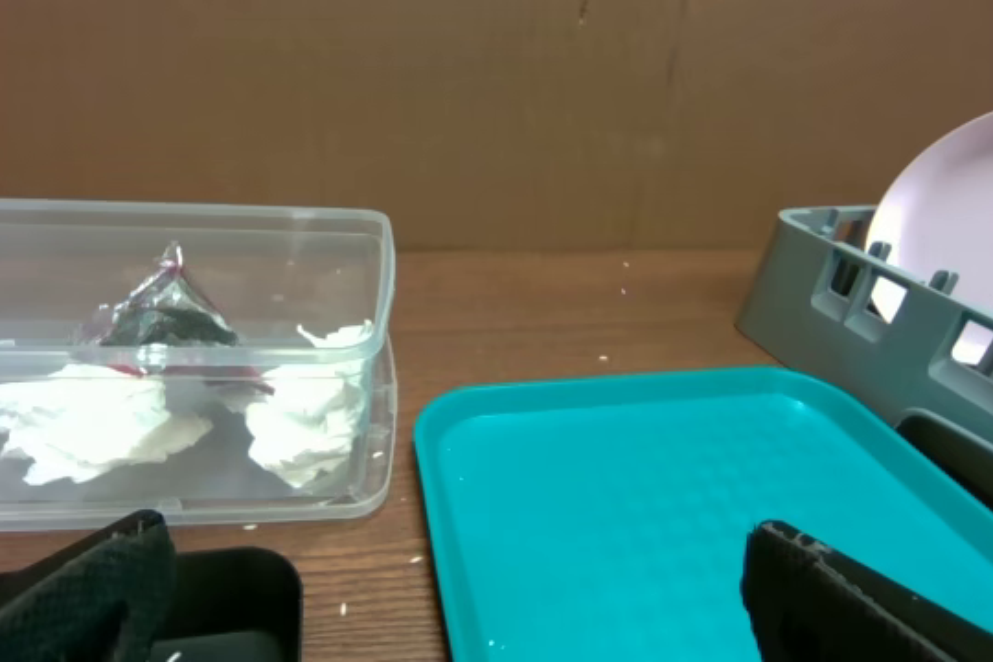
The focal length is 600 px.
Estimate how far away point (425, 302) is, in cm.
51.9
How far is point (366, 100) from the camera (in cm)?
53.5
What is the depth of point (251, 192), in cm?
56.1
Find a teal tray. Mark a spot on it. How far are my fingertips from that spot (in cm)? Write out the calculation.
Where the fingertips would meet: at (455, 544), depth ~ 9.5 cm
Teal tray: at (604, 480), depth ~ 34.2 cm
Ahead = object depth - fingertip depth = 34.2 - 9.5 = 24.7 cm
Right of the fingertips ~ 8.3 cm
Down from the fingertips ~ 5.1 cm
Total distance = sqrt(ahead**2 + right**2 + down**2) = sqrt(24.7**2 + 8.3**2 + 5.1**2) = 26.6 cm
